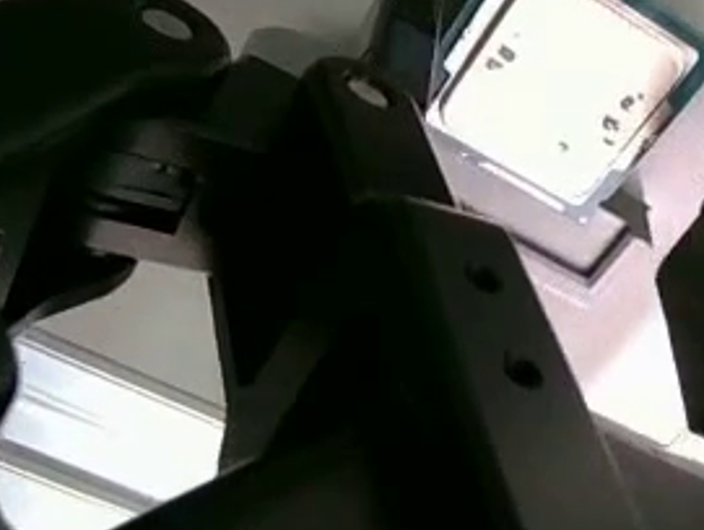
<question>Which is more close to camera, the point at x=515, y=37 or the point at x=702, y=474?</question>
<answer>the point at x=702, y=474</answer>
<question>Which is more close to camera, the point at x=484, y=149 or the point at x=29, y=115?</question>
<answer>the point at x=29, y=115</answer>
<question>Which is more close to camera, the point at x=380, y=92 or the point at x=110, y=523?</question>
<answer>the point at x=380, y=92</answer>
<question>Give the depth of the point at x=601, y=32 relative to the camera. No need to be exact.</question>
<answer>15 cm</answer>
